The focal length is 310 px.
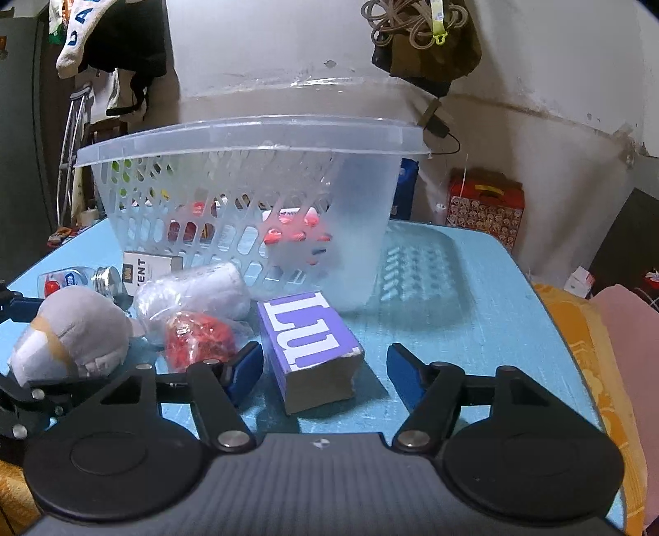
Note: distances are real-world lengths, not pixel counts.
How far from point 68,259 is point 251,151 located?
1.032 ft

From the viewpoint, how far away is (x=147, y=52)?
2.479 feet

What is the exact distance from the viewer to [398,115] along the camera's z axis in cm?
84.9

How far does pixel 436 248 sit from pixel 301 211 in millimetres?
193

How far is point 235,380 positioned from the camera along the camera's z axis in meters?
0.099

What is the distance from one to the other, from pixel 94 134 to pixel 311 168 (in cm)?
160.2

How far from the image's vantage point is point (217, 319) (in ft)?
0.520

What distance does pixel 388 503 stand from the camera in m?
0.039

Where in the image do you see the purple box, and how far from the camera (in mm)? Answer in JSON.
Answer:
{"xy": [309, 342], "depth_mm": 127}

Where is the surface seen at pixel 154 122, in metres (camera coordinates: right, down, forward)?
(-0.731, -0.654, 1.031)

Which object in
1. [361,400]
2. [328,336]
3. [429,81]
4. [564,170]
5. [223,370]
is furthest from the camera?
[564,170]

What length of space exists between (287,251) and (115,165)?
0.148 metres

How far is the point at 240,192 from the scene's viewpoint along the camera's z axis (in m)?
0.172

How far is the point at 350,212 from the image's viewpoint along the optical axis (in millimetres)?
171

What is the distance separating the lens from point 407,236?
0.339 meters

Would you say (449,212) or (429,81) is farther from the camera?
(449,212)

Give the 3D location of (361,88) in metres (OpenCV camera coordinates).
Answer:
(0.107, -0.593, 0.833)

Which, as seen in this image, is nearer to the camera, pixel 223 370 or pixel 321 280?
pixel 223 370
